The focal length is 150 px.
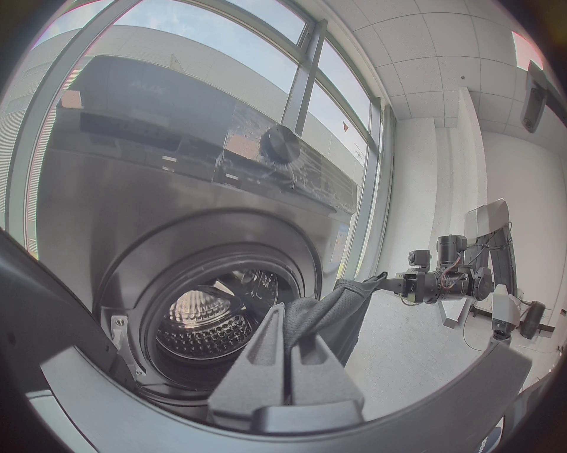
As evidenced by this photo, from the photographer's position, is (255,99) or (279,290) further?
(255,99)

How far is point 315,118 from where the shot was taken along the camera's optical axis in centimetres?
111.0

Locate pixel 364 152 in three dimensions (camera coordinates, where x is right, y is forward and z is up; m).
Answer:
(1.079, 1.764, 0.980)

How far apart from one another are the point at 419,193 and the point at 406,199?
0.215m

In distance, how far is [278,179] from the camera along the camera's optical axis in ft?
0.698

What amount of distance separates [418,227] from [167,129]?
251.4 cm

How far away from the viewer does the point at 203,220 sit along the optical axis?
0.168 meters

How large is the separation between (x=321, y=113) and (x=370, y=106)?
1.355 meters

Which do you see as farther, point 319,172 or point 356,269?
point 356,269

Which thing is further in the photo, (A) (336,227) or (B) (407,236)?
(B) (407,236)

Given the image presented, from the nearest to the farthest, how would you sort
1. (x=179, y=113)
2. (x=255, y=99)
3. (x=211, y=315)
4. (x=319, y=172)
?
(x=179, y=113) < (x=319, y=172) < (x=211, y=315) < (x=255, y=99)

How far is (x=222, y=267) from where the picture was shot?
19.1cm

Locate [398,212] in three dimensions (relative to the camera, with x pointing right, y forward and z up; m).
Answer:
(1.649, 1.861, 0.194)

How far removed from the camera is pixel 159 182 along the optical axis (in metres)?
0.124

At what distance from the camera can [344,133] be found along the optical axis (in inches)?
55.52

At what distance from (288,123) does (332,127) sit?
635mm

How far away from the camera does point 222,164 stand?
161 millimetres

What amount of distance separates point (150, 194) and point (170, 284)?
105 millimetres

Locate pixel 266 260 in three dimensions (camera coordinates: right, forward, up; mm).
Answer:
(-26, 240, -55)

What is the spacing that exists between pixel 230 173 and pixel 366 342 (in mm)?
1220

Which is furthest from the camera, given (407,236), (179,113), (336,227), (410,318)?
(407,236)

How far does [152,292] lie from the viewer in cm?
13.8

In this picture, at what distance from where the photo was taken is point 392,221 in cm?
191.1
